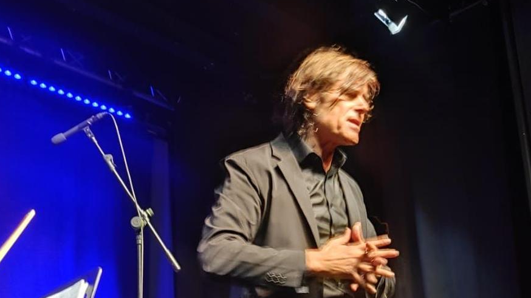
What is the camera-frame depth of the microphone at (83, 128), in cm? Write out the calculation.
Edges: (51, 142), (108, 112)
Physical span across the line of sight ≈ 36.5 cm
Apparent span = √((108 - 51)² + (142 - 112)²) = 64 px
Focal length ≈ 870 px
Depth = focal length × physical span / apparent span = 870 × 36.5 / 64 = 496.2 cm
